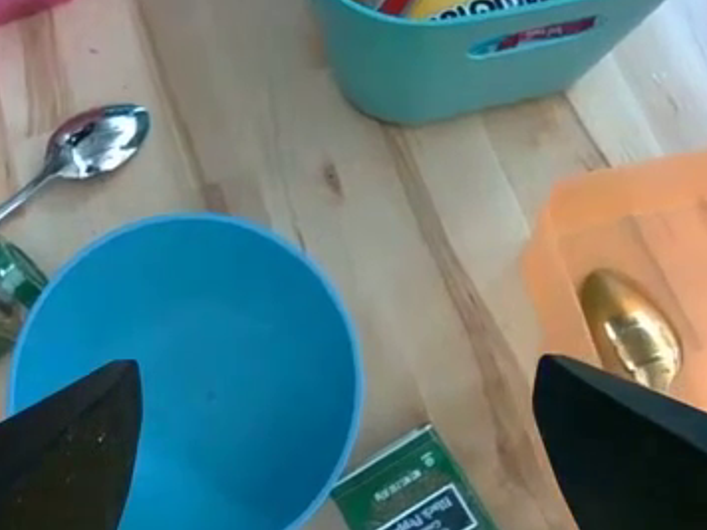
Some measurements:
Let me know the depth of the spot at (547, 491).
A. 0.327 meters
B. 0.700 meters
A
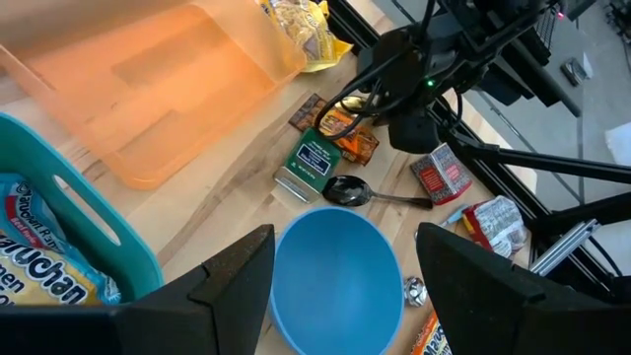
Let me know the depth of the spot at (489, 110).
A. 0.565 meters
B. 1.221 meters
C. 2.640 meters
C
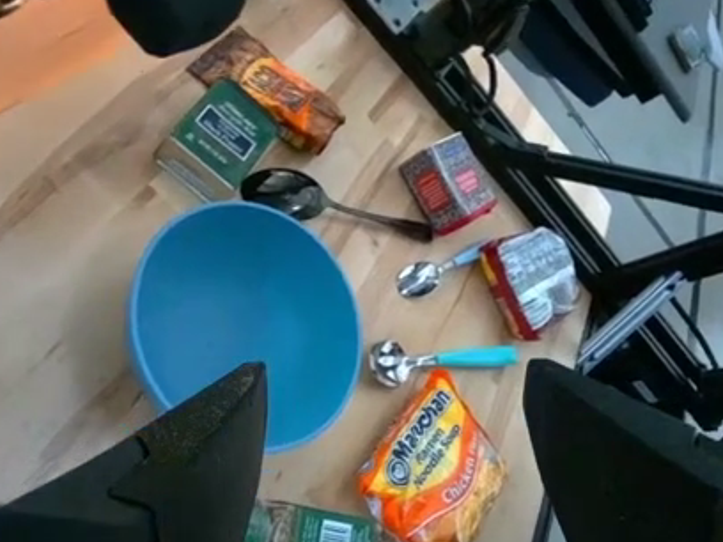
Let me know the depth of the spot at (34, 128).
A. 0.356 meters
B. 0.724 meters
A
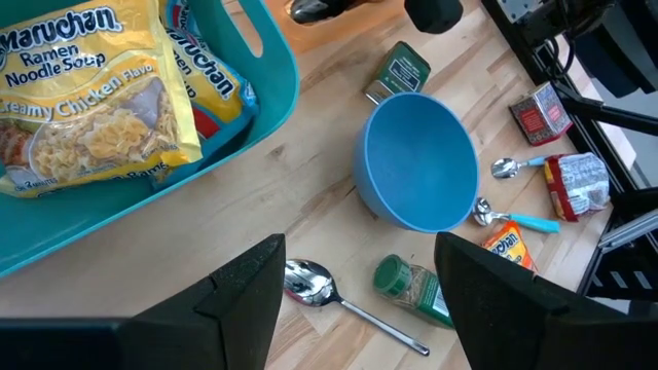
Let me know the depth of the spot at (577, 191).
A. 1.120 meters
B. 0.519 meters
B
